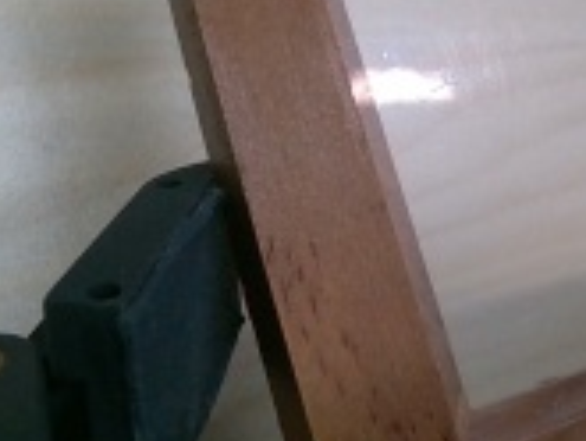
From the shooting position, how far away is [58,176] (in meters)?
0.128

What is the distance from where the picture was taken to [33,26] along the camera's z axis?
0.134m

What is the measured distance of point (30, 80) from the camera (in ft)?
0.430

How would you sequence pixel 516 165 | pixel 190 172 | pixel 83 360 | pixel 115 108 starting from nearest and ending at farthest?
pixel 83 360 < pixel 190 172 < pixel 115 108 < pixel 516 165

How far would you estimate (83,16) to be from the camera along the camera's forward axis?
0.455 feet

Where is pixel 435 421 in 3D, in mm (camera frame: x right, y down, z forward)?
(14, 20, 75)

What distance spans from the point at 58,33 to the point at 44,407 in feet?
0.284

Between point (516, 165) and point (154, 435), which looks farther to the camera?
point (516, 165)

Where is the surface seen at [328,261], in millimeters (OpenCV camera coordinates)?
(4, 4, 82)

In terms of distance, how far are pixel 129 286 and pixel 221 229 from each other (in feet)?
0.063

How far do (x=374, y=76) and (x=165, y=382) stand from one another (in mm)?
98

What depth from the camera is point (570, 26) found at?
0.619 ft

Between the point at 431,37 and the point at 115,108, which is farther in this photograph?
the point at 431,37

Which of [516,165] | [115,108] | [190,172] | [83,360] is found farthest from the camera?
[516,165]

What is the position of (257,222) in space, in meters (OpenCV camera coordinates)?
(-0.003, 0.000, 0.082)

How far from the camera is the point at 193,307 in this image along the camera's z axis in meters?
0.081

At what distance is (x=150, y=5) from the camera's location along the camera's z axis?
5.67 inches

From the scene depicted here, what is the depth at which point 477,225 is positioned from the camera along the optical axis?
6.13 inches

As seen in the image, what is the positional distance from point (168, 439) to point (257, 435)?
0.051 metres

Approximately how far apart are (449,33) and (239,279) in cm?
10.2

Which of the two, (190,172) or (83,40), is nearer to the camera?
(190,172)

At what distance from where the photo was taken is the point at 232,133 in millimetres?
85
